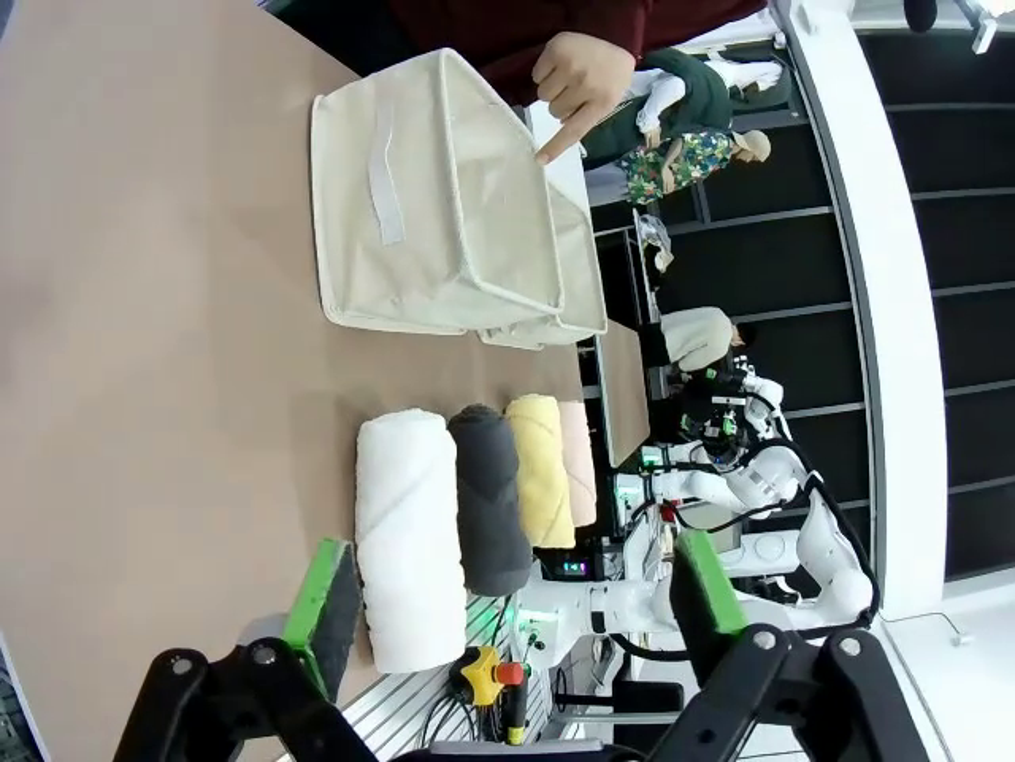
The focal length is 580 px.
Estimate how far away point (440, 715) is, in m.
0.79
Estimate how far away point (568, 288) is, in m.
0.99
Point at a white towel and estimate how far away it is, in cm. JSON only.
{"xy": [406, 492], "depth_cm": 43.4}
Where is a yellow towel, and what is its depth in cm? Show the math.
Location: (533, 413)
Opposite edges: (530, 395), (551, 546)
Apparent size = √((551 − 530)² + (546 − 395)²) = 152 px
Physical size ≈ 21.1 cm
Depth = focal length × physical size / apparent size = 580 × 21.1 / 152 = 80.5 cm
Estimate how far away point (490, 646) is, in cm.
88.7
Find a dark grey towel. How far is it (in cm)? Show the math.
Location: (495, 543)
Opposite edges: (480, 406), (501, 595)
Apparent size = √((501 − 480)² + (595 − 406)²) = 190 px
Physical size ≈ 20.6 cm
Depth = focal length × physical size / apparent size = 580 × 20.6 / 190 = 62.9 cm
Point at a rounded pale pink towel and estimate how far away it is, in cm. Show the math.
Location: (582, 469)
Opposite edges: (570, 402), (587, 525)
Apparent size = √((587 − 570)² + (525 − 402)²) = 124 px
Physical size ≈ 20.6 cm
Depth = focal length × physical size / apparent size = 580 × 20.6 / 124 = 96.4 cm
